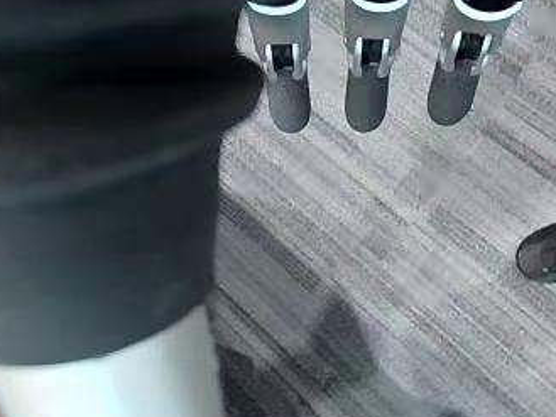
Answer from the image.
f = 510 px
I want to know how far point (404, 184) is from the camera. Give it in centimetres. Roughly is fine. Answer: Roughly 61 centimetres
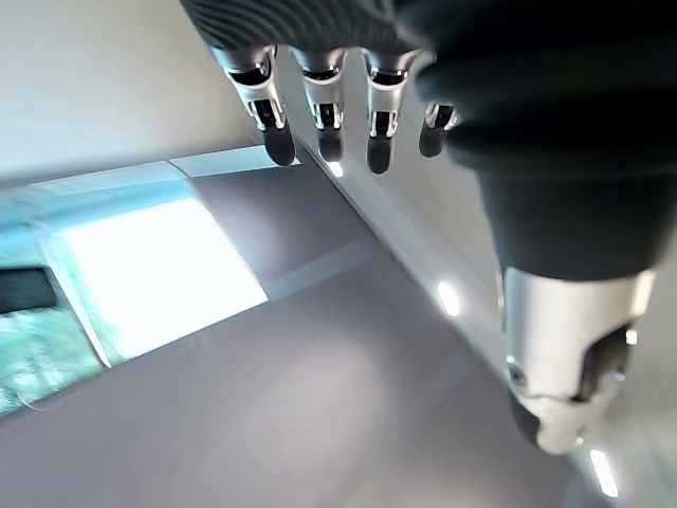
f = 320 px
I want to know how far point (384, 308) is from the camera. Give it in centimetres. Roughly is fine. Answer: Roughly 144 centimetres
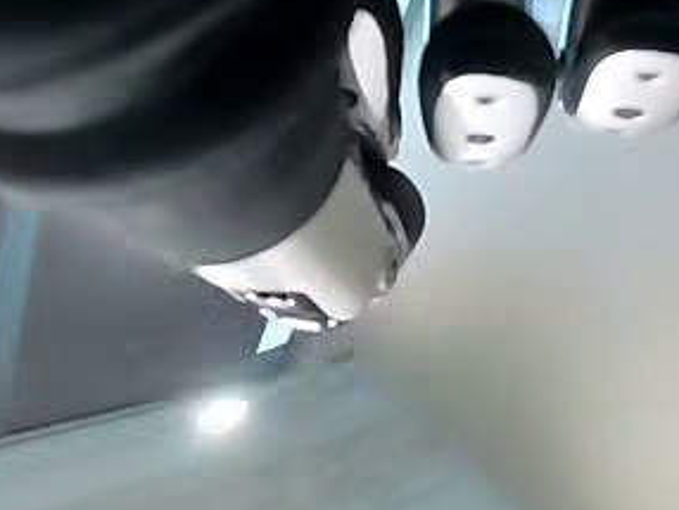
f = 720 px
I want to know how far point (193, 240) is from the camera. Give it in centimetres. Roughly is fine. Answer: Roughly 8 centimetres
